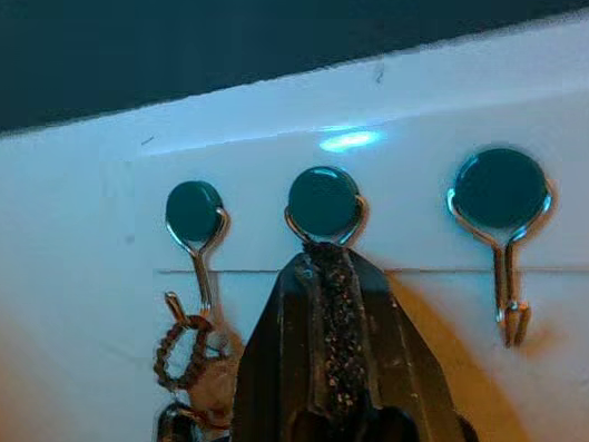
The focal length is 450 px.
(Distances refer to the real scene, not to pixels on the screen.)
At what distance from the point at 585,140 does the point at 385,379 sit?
64 mm

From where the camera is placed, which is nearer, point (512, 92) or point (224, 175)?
point (512, 92)

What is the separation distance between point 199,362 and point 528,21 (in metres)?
0.121

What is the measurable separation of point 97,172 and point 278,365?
0.111 metres

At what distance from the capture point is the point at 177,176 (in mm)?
136

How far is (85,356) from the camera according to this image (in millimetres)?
161

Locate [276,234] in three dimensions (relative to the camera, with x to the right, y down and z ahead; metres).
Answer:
(-0.005, 0.003, 0.123)

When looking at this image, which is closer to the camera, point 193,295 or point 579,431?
point 579,431

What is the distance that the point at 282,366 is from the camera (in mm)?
71

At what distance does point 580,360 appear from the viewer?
0.096m

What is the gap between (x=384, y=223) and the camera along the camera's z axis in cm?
11.0

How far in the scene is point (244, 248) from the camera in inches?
5.02

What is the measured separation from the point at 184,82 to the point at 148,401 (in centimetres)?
10.4

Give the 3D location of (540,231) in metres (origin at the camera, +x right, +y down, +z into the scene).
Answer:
(0.052, 0.002, 0.096)

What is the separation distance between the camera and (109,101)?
5.80 inches

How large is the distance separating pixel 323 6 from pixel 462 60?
1.55 inches

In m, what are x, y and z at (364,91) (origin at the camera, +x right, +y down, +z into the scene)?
(0.018, -0.033, 0.111)

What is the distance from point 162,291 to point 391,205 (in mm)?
78

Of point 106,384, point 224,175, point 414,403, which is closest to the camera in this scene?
point 414,403

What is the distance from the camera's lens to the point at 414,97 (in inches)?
4.17

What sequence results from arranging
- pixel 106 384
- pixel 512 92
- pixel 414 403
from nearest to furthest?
1. pixel 414 403
2. pixel 512 92
3. pixel 106 384

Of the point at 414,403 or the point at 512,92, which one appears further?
the point at 512,92

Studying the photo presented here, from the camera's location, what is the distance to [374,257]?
0.367ft
